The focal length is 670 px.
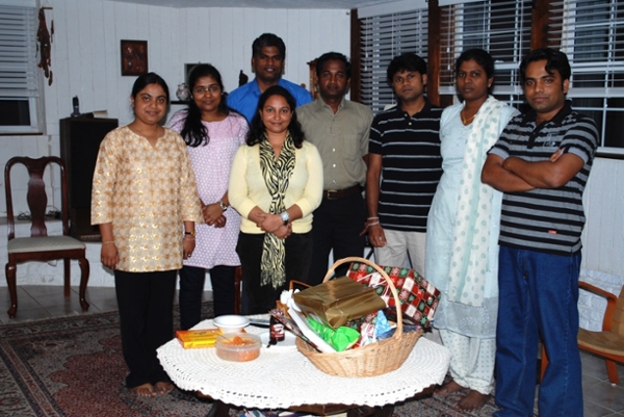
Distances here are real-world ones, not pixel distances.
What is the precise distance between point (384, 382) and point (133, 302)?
1.46 m

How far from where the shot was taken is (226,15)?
5.70 m

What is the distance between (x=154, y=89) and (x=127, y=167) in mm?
366

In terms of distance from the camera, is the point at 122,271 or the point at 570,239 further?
the point at 122,271

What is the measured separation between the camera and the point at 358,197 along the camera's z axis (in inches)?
138

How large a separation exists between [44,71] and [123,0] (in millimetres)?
885

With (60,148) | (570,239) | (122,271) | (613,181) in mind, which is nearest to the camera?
(570,239)

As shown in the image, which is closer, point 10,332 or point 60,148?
point 10,332

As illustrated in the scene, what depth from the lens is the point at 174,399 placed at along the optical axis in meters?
3.13

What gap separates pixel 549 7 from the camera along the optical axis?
4.09 metres

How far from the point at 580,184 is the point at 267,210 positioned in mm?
1308

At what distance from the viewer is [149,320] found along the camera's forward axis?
10.3 ft

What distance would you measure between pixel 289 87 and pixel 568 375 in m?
2.09

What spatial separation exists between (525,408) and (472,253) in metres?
0.68

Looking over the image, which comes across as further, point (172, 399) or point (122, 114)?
point (122, 114)

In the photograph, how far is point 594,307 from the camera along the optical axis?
13.1 feet

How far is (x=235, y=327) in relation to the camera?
2322mm

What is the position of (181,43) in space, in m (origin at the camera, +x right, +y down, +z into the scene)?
(-1.15, -1.46, 5.89)

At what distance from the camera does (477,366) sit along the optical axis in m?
3.09

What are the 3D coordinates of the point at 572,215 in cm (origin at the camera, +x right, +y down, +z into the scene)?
(99, 3, 254)

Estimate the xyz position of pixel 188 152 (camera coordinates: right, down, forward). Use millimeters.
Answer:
(-594, -271, 3225)

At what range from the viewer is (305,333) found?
2.06 m

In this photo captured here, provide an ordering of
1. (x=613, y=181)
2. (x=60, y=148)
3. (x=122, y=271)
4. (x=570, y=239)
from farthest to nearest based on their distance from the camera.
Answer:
(x=60, y=148) → (x=613, y=181) → (x=122, y=271) → (x=570, y=239)
